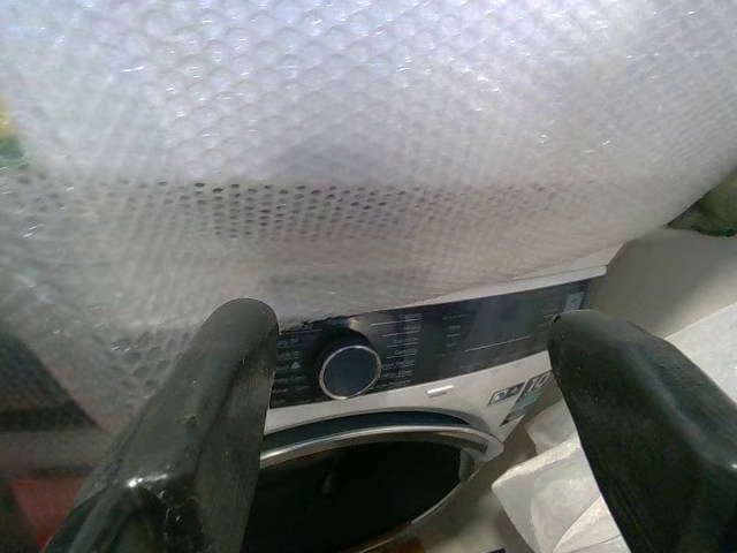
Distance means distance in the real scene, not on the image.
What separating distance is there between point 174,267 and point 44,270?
49mm

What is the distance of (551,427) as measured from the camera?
1.820 feet

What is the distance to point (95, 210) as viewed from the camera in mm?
176

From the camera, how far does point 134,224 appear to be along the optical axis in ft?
0.614

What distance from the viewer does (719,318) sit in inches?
15.82

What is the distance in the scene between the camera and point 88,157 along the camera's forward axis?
0.528 feet

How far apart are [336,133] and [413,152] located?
0.037 metres

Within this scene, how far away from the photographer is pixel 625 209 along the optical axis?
29.5cm

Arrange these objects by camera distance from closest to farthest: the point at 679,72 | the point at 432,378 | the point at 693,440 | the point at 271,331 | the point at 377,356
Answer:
1. the point at 693,440
2. the point at 271,331
3. the point at 679,72
4. the point at 377,356
5. the point at 432,378

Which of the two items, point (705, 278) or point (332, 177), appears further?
point (705, 278)

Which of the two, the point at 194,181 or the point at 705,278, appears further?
the point at 705,278

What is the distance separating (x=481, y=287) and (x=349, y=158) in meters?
0.193

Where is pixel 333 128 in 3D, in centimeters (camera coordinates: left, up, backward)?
(1.6, 5.9, -18.1)

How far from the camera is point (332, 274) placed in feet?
0.849

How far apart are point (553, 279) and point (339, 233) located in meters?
0.234

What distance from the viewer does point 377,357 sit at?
33.8cm

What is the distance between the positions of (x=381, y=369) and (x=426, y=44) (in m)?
0.253

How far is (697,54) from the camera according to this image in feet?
0.690

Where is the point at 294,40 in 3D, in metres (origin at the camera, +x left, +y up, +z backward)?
(0.026, 0.080, -0.154)

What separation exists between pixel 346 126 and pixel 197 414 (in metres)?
0.145

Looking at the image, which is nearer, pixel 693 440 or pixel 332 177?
pixel 693 440

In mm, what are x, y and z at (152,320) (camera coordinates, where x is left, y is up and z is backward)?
(107, -20, -223)

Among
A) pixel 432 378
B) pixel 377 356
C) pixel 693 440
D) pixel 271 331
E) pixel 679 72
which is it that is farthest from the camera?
pixel 432 378
